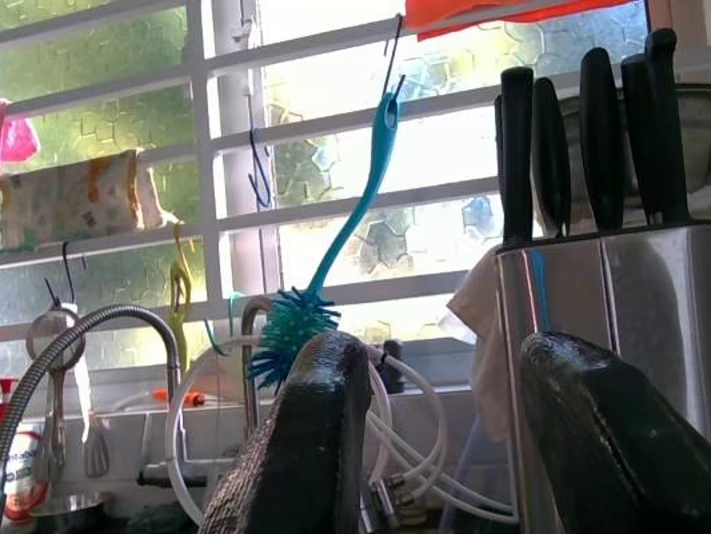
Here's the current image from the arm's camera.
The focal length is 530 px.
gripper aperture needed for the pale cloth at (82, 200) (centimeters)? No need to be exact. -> 11
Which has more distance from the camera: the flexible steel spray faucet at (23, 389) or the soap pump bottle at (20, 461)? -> soap pump bottle
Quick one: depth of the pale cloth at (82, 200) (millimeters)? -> 710
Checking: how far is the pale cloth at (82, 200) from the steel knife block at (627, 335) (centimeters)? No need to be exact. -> 72
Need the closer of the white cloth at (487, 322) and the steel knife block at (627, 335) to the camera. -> steel knife block
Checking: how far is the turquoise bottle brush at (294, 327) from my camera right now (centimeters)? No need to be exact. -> 43
